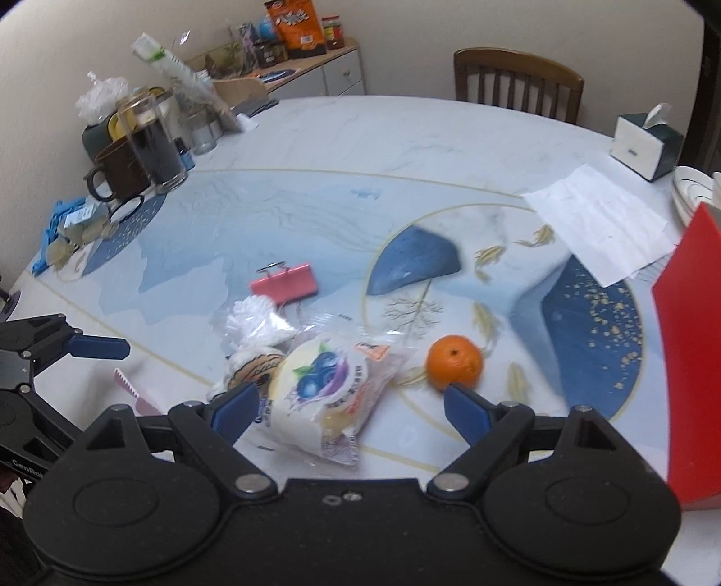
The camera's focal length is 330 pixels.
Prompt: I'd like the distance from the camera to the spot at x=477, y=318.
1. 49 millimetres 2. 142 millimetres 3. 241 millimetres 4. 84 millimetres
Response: 3. 241 millimetres

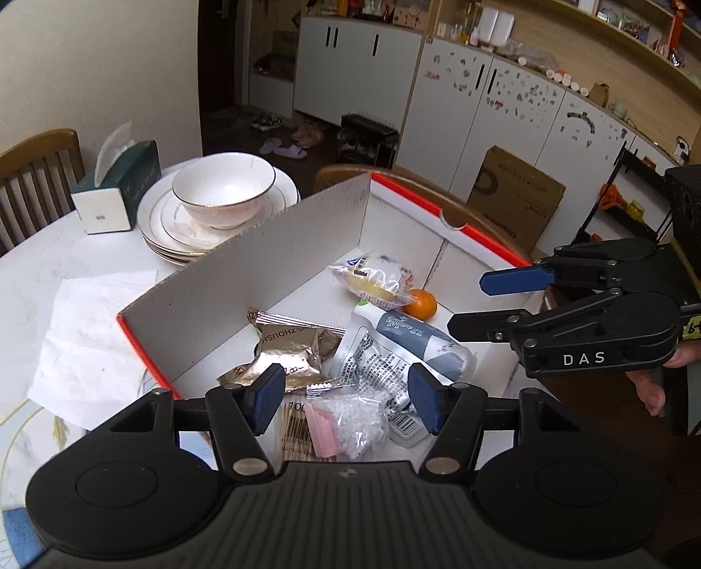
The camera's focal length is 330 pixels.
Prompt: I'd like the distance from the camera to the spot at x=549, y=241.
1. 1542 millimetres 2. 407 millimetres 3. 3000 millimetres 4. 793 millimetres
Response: 1. 1542 millimetres

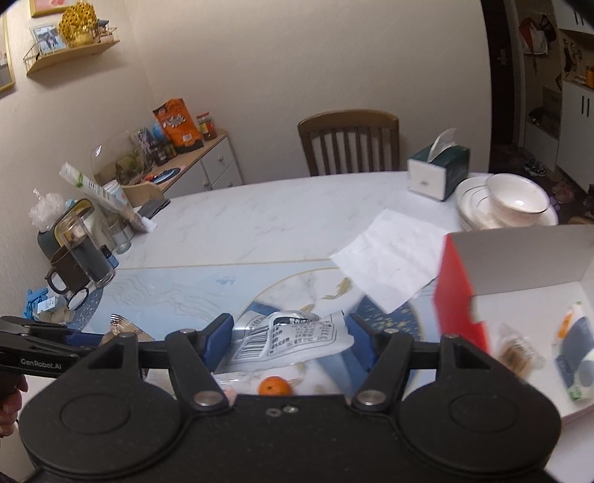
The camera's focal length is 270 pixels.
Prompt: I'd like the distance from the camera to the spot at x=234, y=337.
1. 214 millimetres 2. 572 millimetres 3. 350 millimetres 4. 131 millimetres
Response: 4. 131 millimetres

